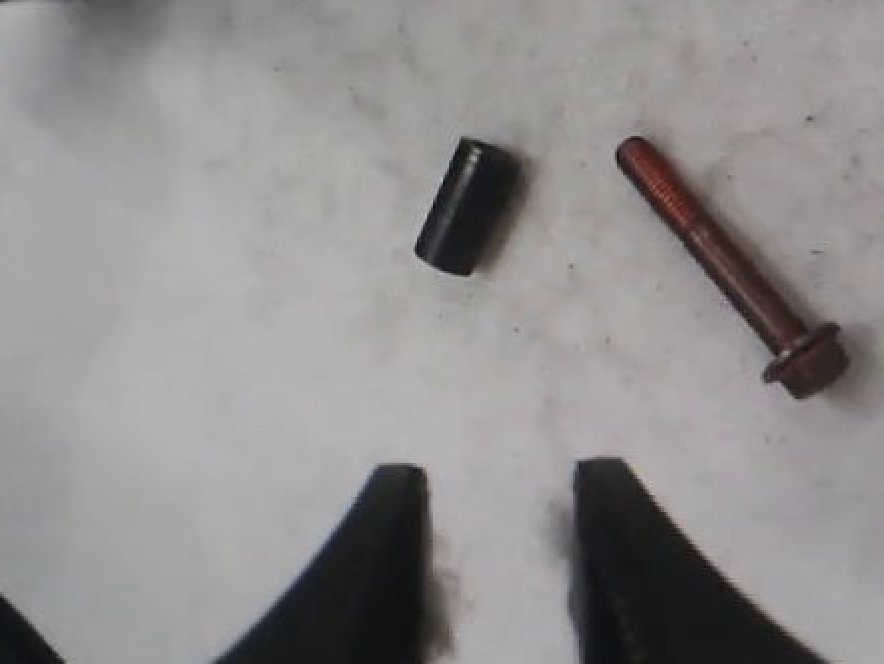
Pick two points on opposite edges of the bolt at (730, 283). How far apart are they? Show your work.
Real size ≈ 6.3 cm
Endpoints: (641, 195), (831, 383)
Size in pixels = √((831 - 641)² + (383 - 195)²) = 267 px
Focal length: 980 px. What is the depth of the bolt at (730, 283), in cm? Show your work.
Depth = focal length · real size / size in pixels = 980 · 6.3 / 267 = 23.1 cm
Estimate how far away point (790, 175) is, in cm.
23.3
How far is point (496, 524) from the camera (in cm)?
27.5
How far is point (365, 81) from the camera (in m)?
0.29
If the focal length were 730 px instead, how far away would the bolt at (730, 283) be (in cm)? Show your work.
Depth = focal length · real size / size in pixels = 730 · 6.3 / 267 = 17.2 cm
